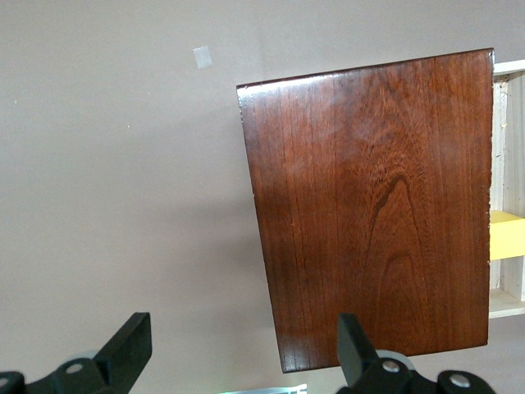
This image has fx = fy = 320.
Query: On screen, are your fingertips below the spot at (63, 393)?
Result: no
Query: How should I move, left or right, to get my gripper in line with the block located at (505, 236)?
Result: right
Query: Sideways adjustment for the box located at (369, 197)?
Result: right by 12.2 centimetres
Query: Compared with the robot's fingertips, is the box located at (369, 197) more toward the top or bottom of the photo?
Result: top
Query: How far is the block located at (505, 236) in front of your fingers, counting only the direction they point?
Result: 23.5 centimetres
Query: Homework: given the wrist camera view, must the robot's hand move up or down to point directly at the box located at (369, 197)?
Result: up
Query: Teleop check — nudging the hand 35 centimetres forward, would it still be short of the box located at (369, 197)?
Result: no
